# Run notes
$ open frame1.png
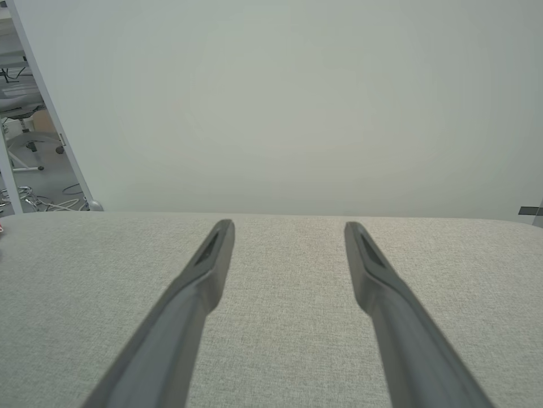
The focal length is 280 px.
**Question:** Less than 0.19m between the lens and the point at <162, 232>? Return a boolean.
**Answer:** false

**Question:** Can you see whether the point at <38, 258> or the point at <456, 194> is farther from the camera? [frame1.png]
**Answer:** point at <456, 194>

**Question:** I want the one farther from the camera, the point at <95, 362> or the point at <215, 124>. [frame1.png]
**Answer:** point at <215, 124>

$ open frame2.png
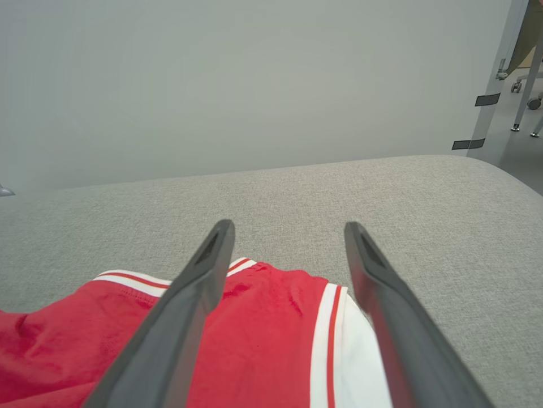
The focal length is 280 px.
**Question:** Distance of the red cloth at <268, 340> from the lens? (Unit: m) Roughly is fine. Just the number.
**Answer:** 0.18

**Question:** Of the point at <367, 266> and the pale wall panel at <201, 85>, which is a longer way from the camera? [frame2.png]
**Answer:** pale wall panel at <201, 85>

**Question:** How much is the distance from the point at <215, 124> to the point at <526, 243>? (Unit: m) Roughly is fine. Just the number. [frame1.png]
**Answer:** 0.61

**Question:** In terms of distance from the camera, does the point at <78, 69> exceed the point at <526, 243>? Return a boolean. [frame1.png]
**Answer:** true

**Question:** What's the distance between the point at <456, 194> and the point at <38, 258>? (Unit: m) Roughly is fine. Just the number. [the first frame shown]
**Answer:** 0.77

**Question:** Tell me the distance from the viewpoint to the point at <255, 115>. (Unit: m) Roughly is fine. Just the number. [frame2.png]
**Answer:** 0.58

